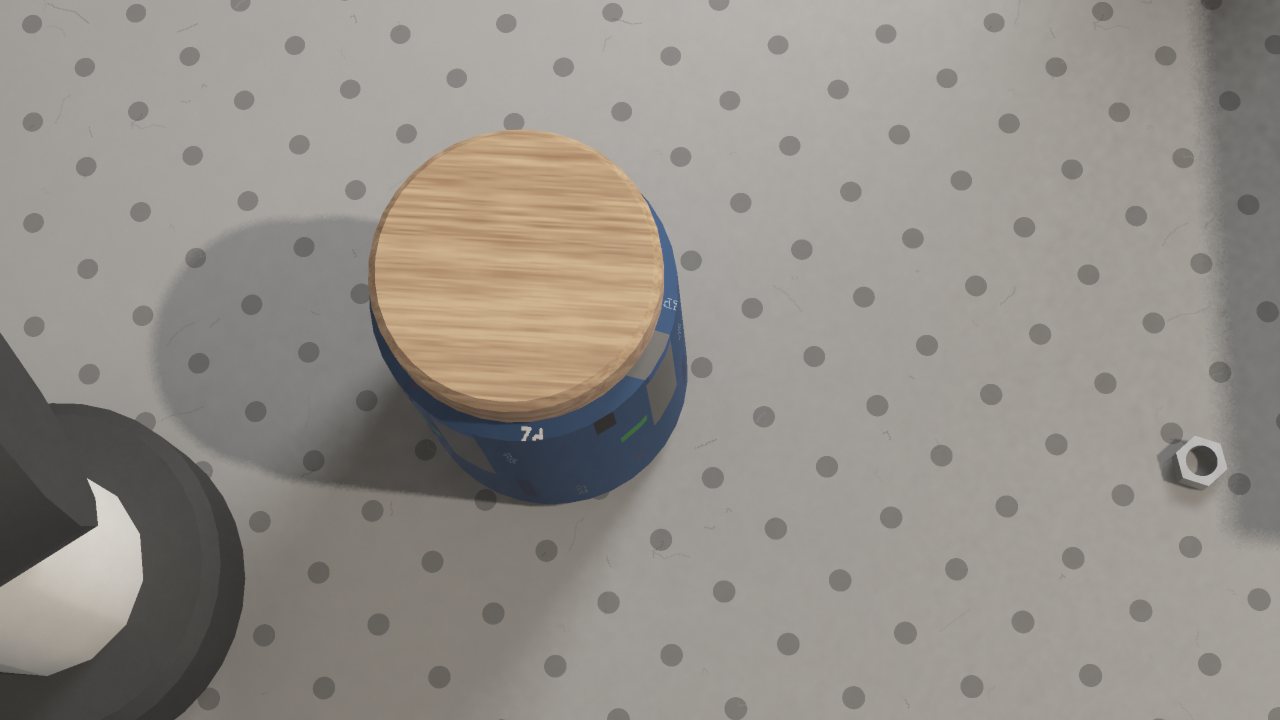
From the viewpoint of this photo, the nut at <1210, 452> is 548 millimeters away.
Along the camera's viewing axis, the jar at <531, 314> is 459 millimeters out.
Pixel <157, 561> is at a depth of 525 millimeters.
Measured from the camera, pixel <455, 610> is 552 millimeters away.
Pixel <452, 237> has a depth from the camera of 465 millimeters.
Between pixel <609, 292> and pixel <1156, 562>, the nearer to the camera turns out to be pixel <609, 292>.
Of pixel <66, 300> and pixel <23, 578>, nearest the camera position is pixel <23, 578>.
